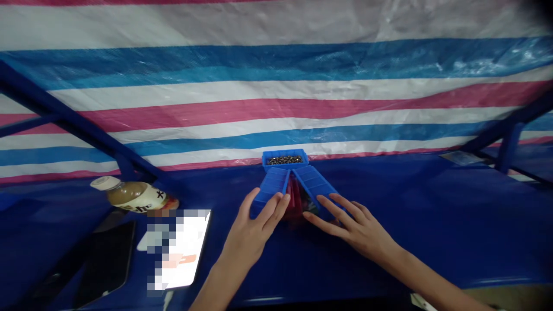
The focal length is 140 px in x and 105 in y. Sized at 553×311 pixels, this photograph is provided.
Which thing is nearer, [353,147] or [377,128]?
[377,128]

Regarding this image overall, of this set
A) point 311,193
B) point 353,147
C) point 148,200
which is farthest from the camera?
point 353,147

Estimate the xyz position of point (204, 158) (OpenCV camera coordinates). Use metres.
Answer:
(-0.251, 0.007, 0.475)

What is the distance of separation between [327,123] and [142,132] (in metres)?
0.54

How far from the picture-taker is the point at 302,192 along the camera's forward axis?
0.30m

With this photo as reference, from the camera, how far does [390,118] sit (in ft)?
1.41

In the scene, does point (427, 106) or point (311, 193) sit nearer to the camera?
point (311, 193)

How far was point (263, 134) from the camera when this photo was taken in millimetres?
451

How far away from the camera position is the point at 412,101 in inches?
15.22

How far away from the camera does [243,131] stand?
0.42 m

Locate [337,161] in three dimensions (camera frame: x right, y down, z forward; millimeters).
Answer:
(234, 24, 516)

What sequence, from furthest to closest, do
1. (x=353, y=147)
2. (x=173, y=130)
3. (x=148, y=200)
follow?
1. (x=353, y=147)
2. (x=173, y=130)
3. (x=148, y=200)

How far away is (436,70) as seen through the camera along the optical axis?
11.35 inches

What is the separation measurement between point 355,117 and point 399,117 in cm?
13.0

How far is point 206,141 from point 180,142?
0.256 ft

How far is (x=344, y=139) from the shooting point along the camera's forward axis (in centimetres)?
48.9

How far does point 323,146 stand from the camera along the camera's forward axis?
1.623 feet

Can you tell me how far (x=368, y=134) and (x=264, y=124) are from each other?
14.19 inches

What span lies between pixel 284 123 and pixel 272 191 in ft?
0.92

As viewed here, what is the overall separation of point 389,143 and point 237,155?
548 millimetres

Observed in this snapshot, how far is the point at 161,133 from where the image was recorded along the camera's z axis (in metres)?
0.38

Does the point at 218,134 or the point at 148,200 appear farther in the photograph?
the point at 218,134

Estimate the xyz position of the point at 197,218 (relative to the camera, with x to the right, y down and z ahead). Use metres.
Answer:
(-0.270, 0.283, 0.467)
